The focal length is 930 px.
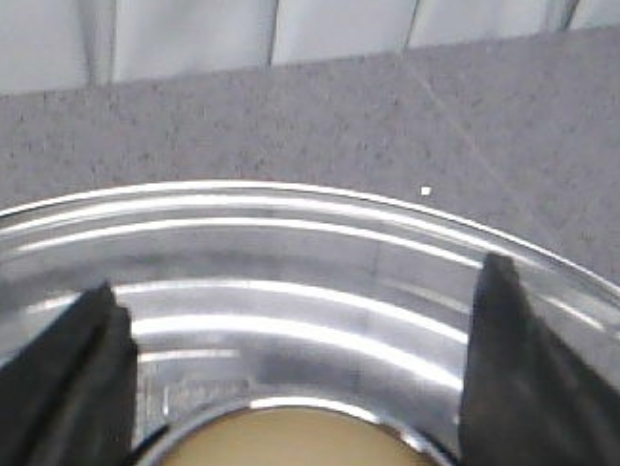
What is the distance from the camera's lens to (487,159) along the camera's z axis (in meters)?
0.51

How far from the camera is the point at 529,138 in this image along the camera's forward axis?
1.749ft

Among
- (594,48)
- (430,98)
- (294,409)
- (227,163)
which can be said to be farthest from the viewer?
(594,48)

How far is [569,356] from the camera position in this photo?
104 millimetres

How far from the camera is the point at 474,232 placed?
0.671ft

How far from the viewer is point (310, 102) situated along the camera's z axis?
20.87 inches

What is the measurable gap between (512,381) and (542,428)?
0.037 ft

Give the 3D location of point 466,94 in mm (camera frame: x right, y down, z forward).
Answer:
(94, -83, 557)

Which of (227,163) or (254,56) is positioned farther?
(254,56)

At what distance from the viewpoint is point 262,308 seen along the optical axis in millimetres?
213

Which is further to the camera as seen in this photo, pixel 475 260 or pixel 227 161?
pixel 227 161

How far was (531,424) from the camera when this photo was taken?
105 mm

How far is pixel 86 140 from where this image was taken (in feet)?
1.57

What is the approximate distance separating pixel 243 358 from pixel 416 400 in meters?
0.04

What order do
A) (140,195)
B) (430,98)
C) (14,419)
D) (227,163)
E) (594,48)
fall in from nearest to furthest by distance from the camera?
1. (14,419)
2. (140,195)
3. (227,163)
4. (430,98)
5. (594,48)

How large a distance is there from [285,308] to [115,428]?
0.338 feet

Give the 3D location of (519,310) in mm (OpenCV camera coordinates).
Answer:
(25, 9, 114)

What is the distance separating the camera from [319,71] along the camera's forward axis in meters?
0.55

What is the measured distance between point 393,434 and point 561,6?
22.20 inches

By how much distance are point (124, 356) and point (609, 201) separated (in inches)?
16.82

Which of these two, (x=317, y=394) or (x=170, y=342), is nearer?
(x=317, y=394)

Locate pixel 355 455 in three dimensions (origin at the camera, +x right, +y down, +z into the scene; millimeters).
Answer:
(5, 24, 105)

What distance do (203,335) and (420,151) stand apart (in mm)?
320
